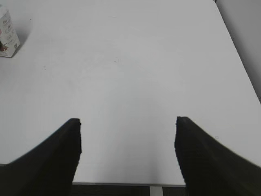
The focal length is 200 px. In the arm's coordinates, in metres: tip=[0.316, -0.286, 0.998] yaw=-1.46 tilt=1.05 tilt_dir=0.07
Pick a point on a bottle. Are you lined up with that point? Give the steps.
Bottle: at (8, 34)
Going straight down, the gripper lands at: (115, 195)
Offset right in the picture ≈ -0.228 m
Offset up in the picture ≈ 0.288 m
Picture right, in the arm's axes = (cos(yaw), sin(yaw)) = (cos(-1.46), sin(-1.46)) = (0.111, -0.994)
Picture up, in the arm's axes = (-sin(yaw), cos(yaw)) = (0.994, 0.111)
Move = offset right × picture right + offset up × picture up = -0.228 × (0.111, -0.994) + 0.288 × (0.994, 0.111) = (0.261, 0.259) m
Target = tip + move = (0.316, -0.286) + (0.261, 0.259) = (0.577, -0.027) m
Distance to move = √(0.261² + 0.259²) = 0.368 m
Lined up (within 0.02 m)? 0.368 ≥ 0.02, so no
